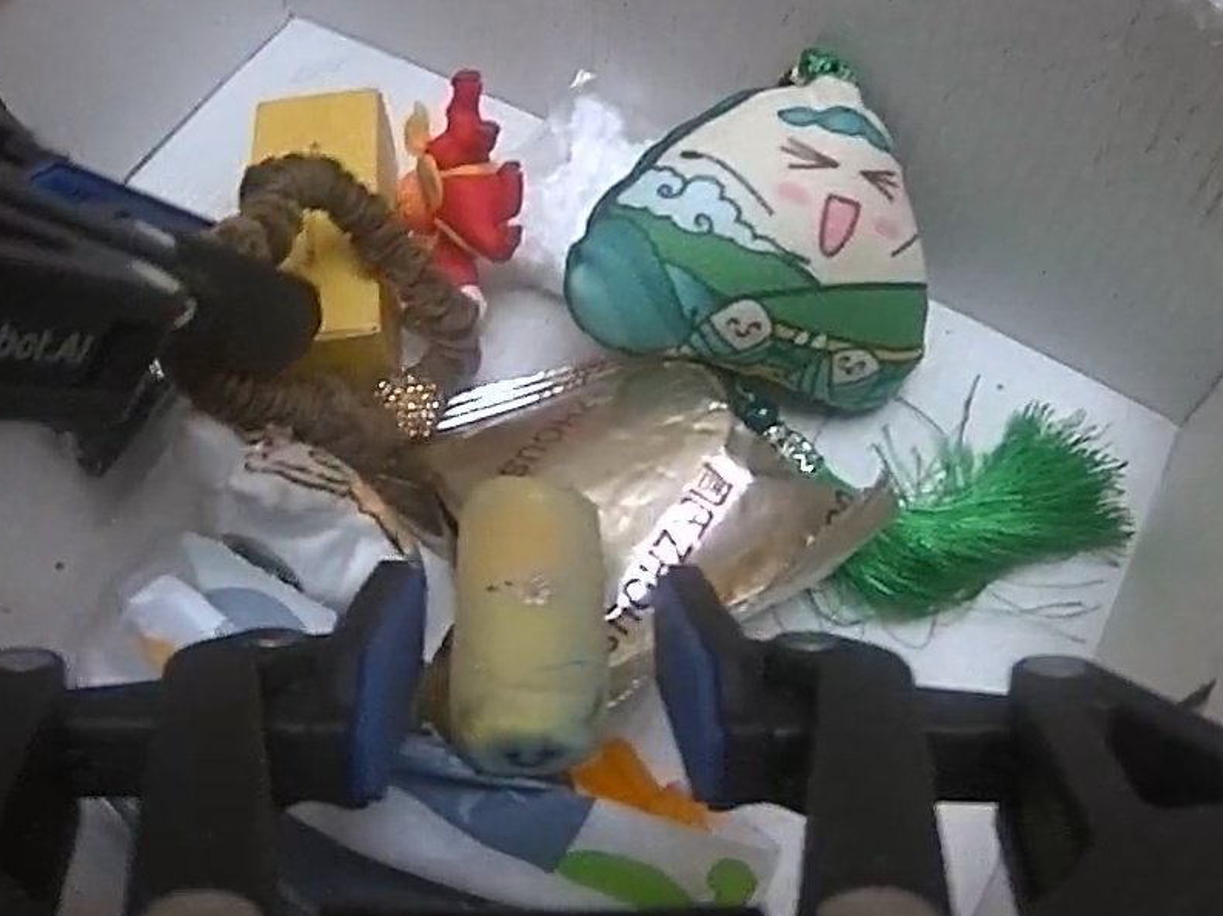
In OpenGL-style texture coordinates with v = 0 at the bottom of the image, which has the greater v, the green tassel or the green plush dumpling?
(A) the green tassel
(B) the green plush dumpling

B

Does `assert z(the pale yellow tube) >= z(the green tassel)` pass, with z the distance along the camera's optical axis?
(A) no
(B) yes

A

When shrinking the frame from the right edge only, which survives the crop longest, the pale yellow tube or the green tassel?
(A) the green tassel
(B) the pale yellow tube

B

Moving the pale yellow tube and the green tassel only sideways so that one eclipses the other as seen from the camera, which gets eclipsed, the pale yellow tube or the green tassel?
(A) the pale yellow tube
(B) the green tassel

B

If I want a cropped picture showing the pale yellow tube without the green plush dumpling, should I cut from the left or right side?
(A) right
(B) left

A

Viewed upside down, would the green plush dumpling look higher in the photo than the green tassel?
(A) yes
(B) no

B

